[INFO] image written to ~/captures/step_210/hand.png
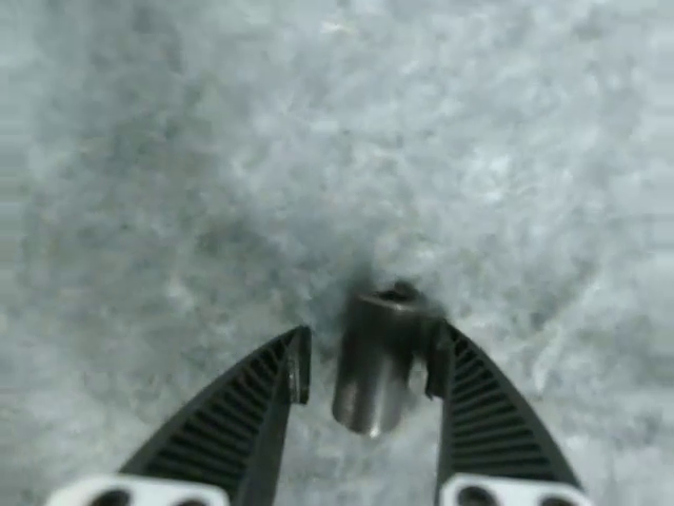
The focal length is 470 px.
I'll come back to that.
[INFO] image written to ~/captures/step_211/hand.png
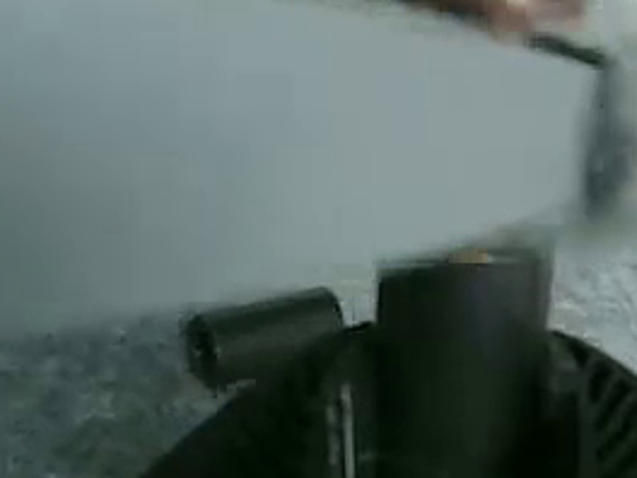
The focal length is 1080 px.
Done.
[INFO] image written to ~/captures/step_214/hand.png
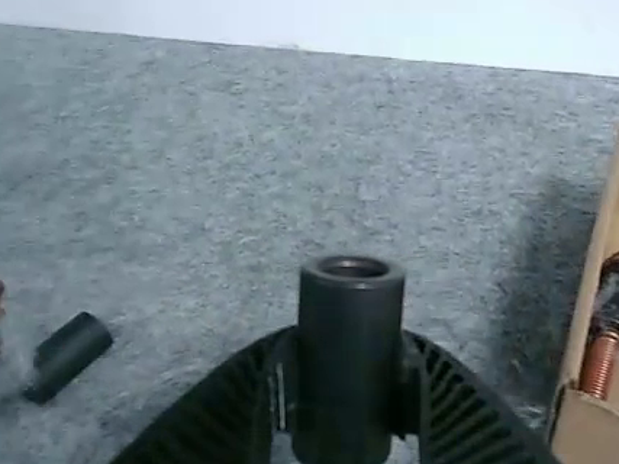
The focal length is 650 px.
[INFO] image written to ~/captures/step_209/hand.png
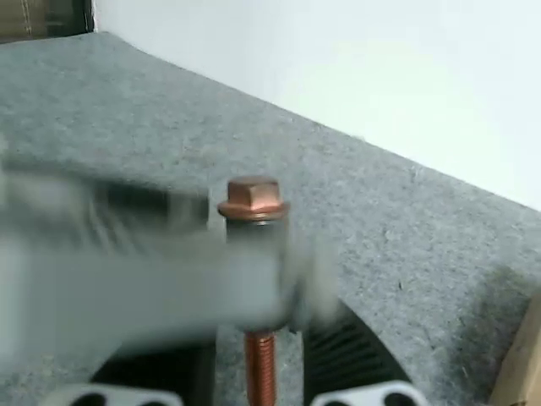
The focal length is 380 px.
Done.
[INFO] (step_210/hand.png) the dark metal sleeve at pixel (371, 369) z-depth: 11.7 centimeters
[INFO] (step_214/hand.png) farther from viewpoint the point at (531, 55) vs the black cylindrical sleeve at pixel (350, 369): the point at (531, 55)
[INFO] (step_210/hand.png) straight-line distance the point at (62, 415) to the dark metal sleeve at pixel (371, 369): 11.0 centimeters
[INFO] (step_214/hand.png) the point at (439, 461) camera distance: 9.1 centimeters
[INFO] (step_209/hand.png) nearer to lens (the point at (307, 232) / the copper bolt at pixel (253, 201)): the copper bolt at pixel (253, 201)
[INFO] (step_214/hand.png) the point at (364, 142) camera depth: 37.5 centimeters
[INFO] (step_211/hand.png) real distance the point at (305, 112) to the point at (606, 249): 28.6 centimeters
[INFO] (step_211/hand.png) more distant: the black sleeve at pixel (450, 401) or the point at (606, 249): the point at (606, 249)
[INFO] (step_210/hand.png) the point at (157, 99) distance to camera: 13.2 centimeters
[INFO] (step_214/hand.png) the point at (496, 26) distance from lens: 41.9 centimeters
